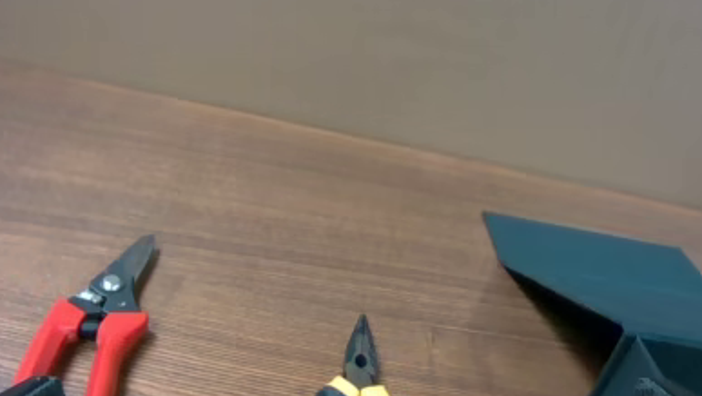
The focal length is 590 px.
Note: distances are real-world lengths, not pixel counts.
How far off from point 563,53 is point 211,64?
0.352m

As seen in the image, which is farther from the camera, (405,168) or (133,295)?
(405,168)

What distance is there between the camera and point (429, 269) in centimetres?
44.2

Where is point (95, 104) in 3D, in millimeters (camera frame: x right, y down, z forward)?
(-245, -89, 563)

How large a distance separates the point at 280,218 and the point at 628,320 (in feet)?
0.839

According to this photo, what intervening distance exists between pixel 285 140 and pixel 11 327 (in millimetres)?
320

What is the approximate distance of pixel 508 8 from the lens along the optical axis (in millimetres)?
559

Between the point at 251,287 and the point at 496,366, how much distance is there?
162 mm

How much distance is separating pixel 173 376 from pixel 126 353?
0.027 metres

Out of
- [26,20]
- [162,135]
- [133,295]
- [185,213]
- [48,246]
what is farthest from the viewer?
[26,20]

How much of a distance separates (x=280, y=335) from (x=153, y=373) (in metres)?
0.076

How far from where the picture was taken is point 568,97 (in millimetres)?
601

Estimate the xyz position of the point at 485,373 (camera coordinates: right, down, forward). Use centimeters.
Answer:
(8.2, 10.7, 35.9)

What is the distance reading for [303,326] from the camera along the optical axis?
0.360 m

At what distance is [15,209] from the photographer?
39.7 cm

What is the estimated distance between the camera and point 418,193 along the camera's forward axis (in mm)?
545

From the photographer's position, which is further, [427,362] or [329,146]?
[329,146]

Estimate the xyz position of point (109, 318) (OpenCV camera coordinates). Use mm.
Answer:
(-127, 64, 310)

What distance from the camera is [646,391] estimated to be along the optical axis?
0.299 feet

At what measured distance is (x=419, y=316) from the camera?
39.1cm

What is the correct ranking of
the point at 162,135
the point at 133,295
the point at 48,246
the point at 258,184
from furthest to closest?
the point at 162,135 → the point at 258,184 → the point at 48,246 → the point at 133,295

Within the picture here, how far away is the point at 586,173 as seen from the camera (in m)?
0.644
